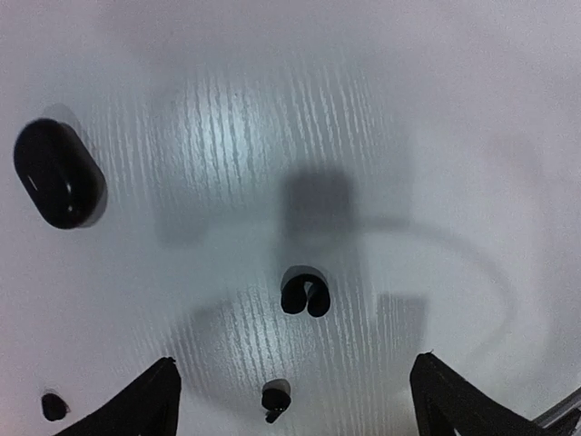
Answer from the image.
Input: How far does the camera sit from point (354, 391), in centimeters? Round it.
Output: 18
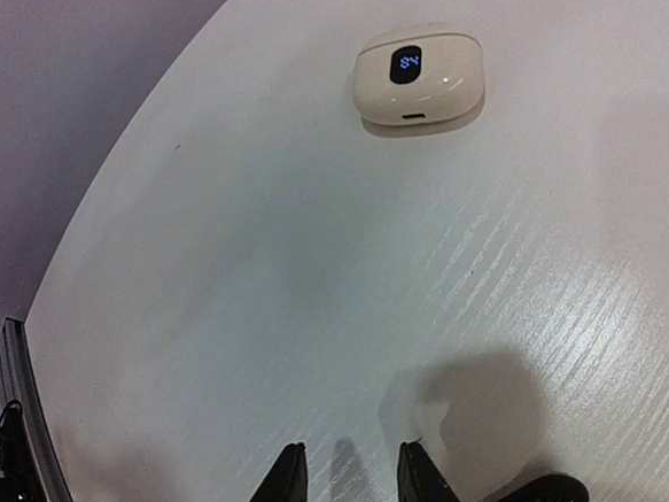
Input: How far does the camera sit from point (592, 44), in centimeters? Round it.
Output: 12
